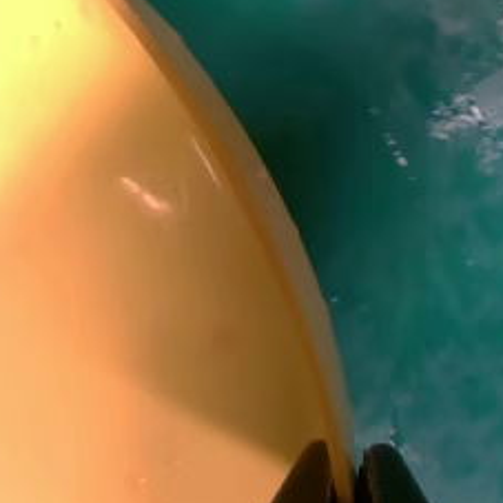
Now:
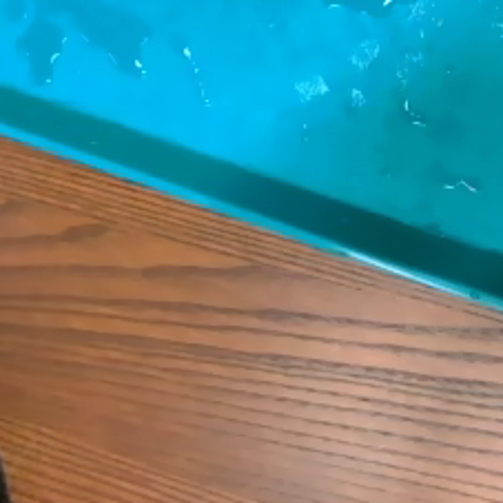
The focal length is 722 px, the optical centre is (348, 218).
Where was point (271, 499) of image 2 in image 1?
out of view
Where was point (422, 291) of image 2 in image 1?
out of view
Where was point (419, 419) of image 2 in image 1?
out of view
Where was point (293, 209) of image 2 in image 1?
out of view
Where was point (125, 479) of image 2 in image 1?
out of view
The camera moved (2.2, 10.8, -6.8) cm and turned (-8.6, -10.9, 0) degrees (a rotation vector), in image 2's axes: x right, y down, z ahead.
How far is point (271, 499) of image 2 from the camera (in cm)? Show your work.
Match in image 1: out of view, so can't triangulate
Depth by eye ~ 33.8 cm
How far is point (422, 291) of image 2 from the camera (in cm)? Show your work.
Match in image 1: out of view, so can't triangulate
Depth by eye ~ 28.8 cm
